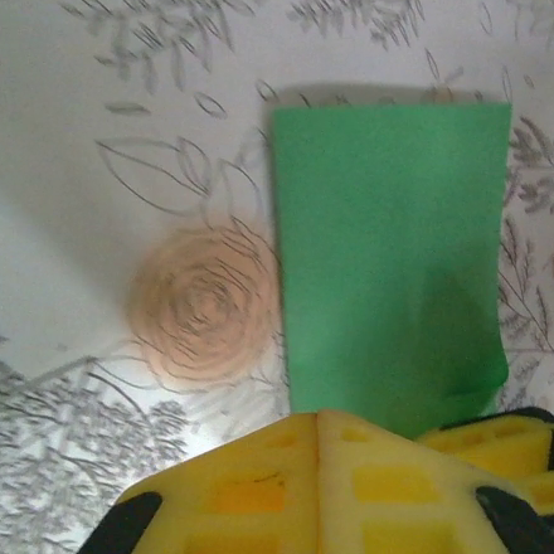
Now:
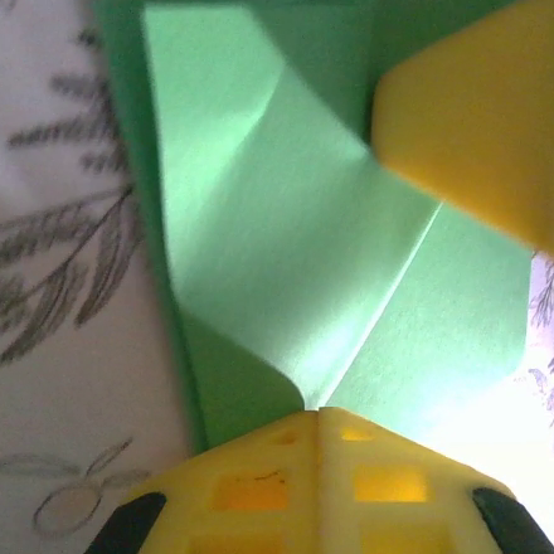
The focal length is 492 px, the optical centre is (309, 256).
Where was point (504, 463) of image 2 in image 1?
out of view
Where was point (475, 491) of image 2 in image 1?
on the gripper
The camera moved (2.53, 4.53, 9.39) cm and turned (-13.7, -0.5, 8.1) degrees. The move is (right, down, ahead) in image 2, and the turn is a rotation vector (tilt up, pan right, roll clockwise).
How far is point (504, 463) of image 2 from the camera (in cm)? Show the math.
Match in image 1: out of view, so can't triangulate
Depth ≈ 15.1 cm
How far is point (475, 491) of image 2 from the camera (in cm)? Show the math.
Match in image 1: it moves with the camera, so can't triangulate
Depth ≈ 6.2 cm
